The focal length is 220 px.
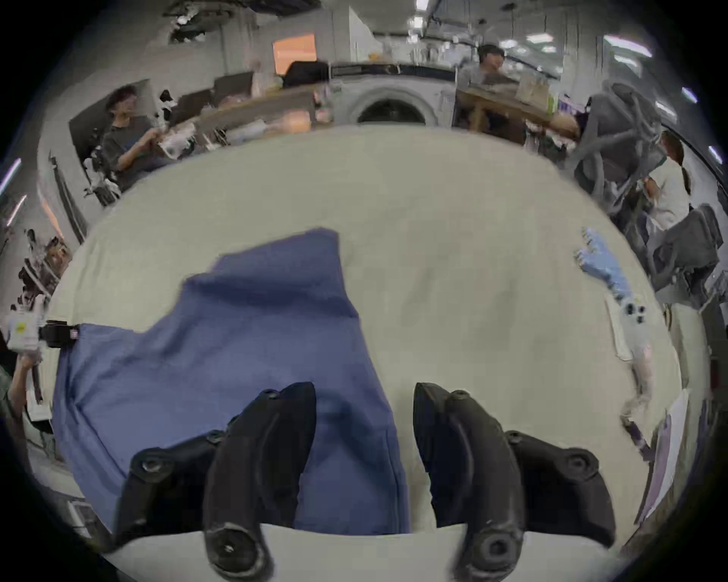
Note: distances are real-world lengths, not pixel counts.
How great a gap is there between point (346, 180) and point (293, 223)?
0.418 ft

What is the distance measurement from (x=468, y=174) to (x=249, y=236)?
37.9 centimetres

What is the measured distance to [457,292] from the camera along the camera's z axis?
176 millimetres

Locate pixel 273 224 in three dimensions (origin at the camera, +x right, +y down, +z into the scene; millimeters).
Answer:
(-112, -83, 244)

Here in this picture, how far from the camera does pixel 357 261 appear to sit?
202 mm

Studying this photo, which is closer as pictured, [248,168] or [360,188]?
[360,188]

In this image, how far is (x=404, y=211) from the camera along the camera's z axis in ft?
0.819

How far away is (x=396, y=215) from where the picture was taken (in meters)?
0.246

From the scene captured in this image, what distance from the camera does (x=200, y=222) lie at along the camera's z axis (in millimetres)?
269

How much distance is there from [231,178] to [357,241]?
38.0 centimetres

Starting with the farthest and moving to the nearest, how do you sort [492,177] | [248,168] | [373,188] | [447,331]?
[248,168]
[492,177]
[373,188]
[447,331]

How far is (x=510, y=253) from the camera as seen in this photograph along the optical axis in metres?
0.205

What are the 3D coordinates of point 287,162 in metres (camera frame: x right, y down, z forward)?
(-0.163, -0.274, 0.389)

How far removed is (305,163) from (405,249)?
31.2 cm

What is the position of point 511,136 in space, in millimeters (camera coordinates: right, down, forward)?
(1008, -1054, 989)

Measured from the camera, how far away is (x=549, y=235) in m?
0.227

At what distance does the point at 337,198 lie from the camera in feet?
0.902

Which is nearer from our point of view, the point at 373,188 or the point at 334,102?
the point at 373,188

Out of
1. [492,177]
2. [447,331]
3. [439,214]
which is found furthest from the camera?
[492,177]

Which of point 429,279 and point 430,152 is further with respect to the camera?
point 430,152

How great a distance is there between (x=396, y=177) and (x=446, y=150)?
0.780 feet

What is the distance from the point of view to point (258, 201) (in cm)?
28.6

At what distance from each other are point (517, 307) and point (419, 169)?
0.289 metres
